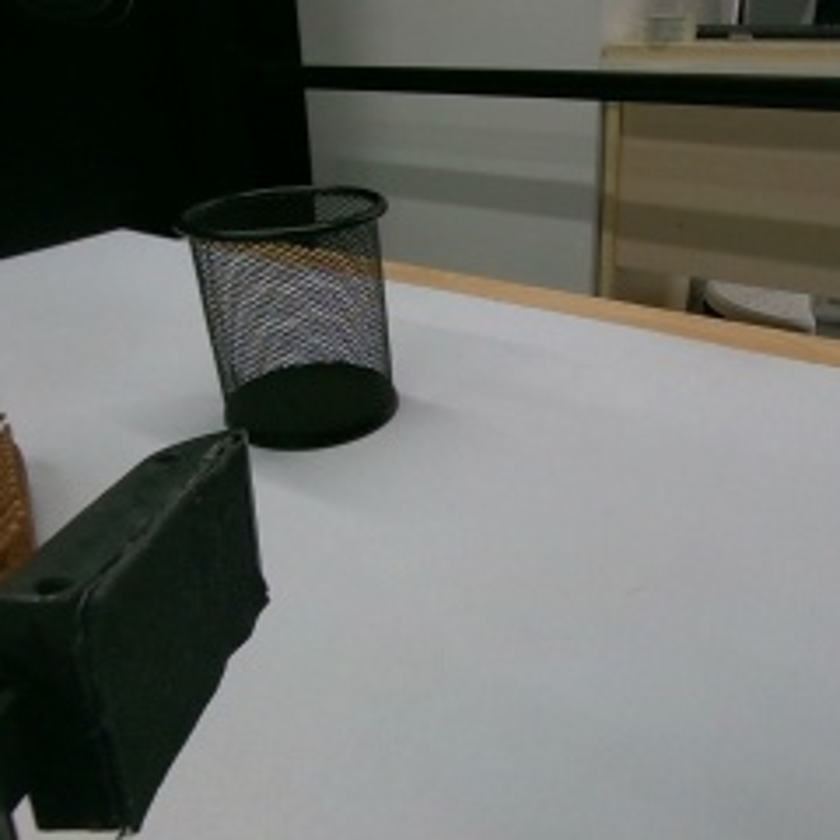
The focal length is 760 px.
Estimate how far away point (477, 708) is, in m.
0.210
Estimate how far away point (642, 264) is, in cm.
156.0
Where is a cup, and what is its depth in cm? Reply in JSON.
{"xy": [288, 316], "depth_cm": 31.1}
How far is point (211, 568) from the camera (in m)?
0.085
